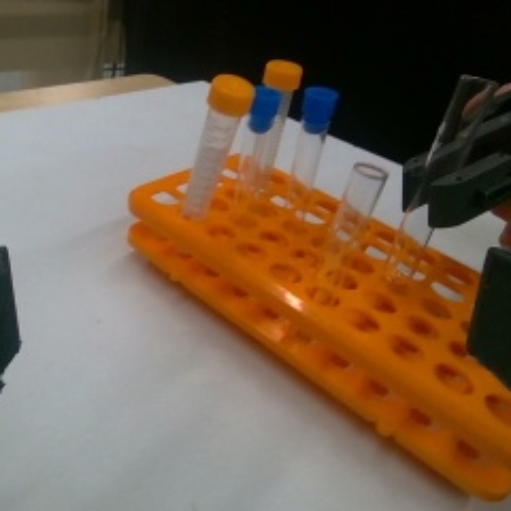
Query: Taking depth into account, what's the distance between the orange cap seen at x=233, y=90 and the orange tube rack seen at x=371, y=335?
(A) 204 mm (B) 129 mm
Result: (B)
Query: How wide should I open the fingers to get around the orange cap seen at x=233, y=90? A rough figure will do.
Result: 20 mm
